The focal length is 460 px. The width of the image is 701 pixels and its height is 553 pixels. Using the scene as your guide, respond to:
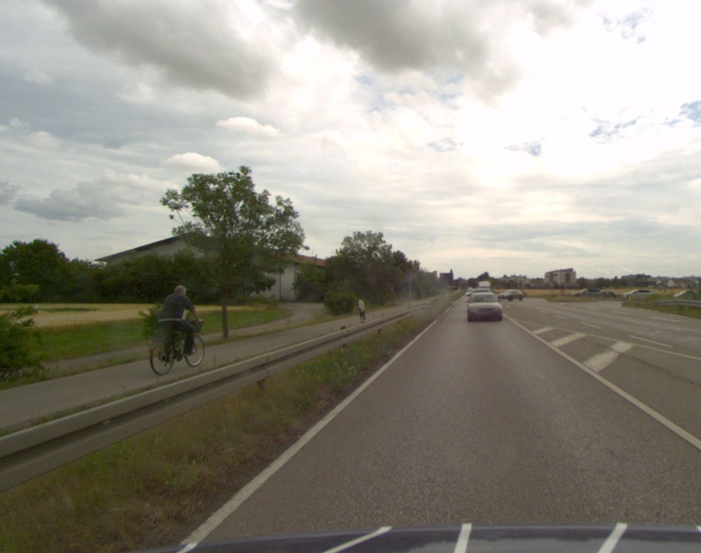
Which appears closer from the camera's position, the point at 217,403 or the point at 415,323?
the point at 217,403

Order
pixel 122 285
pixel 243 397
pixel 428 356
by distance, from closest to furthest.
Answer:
1. pixel 243 397
2. pixel 428 356
3. pixel 122 285

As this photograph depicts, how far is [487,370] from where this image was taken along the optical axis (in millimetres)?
8808

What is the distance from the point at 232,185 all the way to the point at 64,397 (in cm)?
1167

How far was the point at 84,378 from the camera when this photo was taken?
11.7 metres

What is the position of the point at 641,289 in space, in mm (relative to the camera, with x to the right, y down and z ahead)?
(41616, 1659, 57290)

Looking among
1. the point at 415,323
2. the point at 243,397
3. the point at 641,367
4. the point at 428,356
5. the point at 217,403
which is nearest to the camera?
the point at 217,403

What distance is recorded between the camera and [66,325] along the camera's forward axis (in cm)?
2917

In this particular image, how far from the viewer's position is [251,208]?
2026 centimetres

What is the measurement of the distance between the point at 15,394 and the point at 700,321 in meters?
22.4

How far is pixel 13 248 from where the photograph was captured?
66.0 metres

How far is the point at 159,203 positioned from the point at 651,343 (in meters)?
17.3

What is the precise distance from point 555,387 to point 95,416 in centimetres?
705

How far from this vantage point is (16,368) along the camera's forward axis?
1152 centimetres

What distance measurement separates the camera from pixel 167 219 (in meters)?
18.8

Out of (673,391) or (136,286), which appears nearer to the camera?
(673,391)

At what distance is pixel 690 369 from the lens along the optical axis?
7.37 metres

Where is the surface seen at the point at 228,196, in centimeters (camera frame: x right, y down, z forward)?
(-409, -290, 1865)

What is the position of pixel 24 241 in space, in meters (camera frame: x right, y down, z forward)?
(-36.51, -3.91, 66.34)

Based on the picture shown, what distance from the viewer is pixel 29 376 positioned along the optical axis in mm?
11893

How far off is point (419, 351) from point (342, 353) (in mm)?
3092

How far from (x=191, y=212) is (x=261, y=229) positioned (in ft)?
7.76

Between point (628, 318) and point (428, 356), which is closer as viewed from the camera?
point (428, 356)
